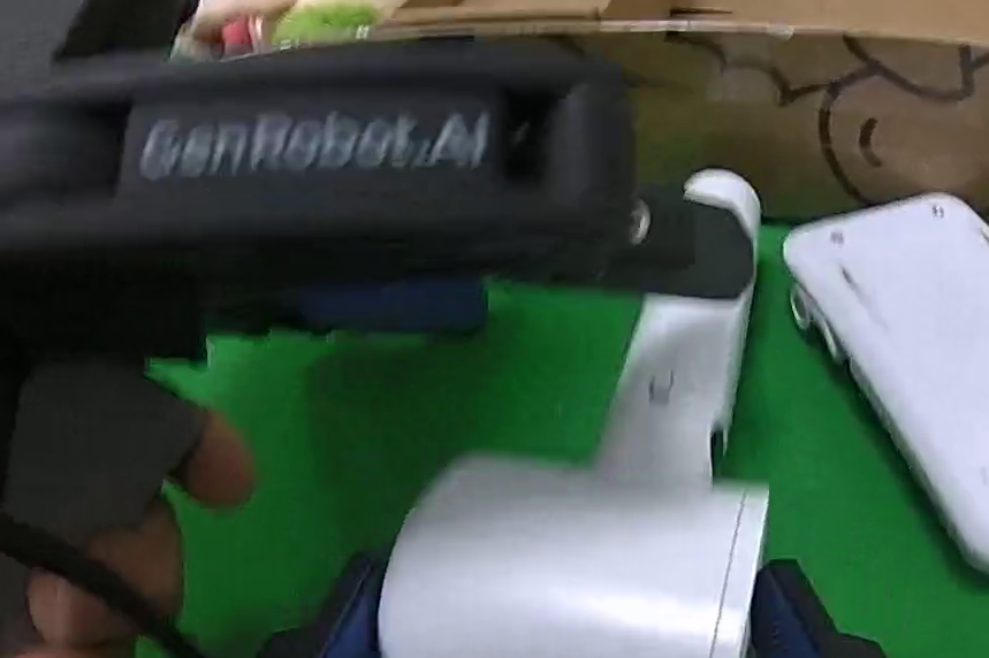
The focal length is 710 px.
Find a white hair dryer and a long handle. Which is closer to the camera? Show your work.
White hair dryer: at (563, 614), depth ≈ 9.8 cm
Long handle: at (671, 406), depth ≈ 13.2 cm
Compare the depths: 9.8 < 13.2
Closer: white hair dryer
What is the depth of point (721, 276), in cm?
13.1
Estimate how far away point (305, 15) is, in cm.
23.0
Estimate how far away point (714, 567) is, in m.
0.099
